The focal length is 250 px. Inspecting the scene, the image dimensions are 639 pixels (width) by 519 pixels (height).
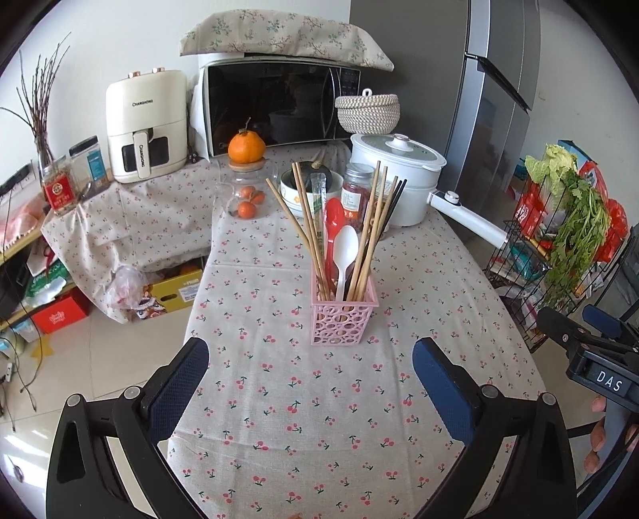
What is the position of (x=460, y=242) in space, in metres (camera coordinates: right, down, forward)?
(0.384, -0.070, 0.552)

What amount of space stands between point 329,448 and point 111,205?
0.700 m

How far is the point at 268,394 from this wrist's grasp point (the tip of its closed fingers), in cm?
20.2

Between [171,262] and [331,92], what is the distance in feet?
2.257

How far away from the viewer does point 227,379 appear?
0.288 m

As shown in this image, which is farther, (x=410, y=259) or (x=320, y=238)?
(x=410, y=259)

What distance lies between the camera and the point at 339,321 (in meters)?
0.300

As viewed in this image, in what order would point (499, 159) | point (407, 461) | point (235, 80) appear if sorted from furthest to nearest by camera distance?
point (499, 159) > point (235, 80) > point (407, 461)

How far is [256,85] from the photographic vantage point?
467mm

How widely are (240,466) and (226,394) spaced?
98 mm

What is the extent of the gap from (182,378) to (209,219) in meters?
0.671

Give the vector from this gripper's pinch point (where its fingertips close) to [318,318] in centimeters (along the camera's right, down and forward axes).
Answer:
(0.7, 2.5, 16.7)

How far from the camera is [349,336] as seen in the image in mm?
326

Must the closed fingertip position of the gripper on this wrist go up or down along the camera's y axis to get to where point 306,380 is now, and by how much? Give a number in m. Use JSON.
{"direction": "down", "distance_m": 0.110}

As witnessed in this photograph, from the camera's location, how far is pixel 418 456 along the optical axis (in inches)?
8.55

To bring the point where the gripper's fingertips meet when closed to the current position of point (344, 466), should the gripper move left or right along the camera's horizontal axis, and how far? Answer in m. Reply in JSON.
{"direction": "right", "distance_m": 0.037}

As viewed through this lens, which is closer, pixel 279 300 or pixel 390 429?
pixel 390 429

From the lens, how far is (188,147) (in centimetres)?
57.4

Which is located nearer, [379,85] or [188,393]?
[188,393]

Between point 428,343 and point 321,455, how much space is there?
0.225 meters

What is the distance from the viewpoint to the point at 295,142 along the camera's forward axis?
25.48 inches

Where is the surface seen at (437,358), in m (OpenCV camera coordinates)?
(0.052, 0.037, 0.088)

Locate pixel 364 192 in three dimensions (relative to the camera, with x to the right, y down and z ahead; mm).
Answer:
(105, -155, 467)

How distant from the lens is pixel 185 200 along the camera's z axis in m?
0.598

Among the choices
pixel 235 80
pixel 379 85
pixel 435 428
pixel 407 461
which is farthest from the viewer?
pixel 379 85

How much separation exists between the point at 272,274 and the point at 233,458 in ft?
1.008

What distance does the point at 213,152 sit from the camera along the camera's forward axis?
1.727 ft
